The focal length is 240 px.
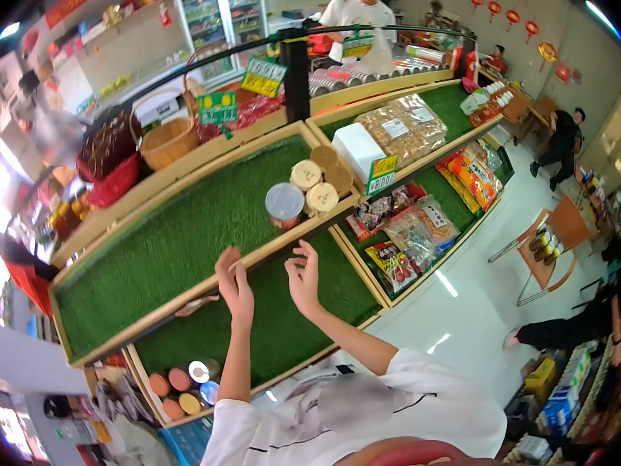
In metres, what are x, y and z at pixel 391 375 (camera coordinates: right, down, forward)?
(0.140, 0.245, 0.338)

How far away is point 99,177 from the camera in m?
0.51

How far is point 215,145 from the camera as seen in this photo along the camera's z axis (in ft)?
2.34

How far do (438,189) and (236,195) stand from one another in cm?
106.3

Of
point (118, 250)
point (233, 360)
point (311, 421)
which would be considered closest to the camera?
point (311, 421)

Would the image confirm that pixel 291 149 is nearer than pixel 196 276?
No

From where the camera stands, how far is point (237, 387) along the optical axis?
0.40 m

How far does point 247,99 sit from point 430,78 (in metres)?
0.93

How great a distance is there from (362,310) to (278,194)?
630 mm

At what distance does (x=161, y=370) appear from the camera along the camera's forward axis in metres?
0.79

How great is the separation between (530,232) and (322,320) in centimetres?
170.2

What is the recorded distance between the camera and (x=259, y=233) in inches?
25.40

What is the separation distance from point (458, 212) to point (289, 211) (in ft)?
3.45

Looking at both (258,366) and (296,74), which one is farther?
(258,366)

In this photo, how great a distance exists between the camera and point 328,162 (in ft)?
1.87

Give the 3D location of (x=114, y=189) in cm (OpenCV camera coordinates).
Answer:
(-62.9, -14.1, 56.4)

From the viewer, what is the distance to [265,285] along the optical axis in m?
0.83

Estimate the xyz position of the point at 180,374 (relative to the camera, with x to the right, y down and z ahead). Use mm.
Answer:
(-496, 542, 691)

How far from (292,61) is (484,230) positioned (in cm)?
206.7

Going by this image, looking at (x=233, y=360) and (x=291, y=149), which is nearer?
(x=233, y=360)

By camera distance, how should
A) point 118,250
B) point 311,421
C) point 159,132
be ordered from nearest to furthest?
point 311,421
point 118,250
point 159,132

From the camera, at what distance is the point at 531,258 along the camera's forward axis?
126.6cm

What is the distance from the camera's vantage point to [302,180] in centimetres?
55.0
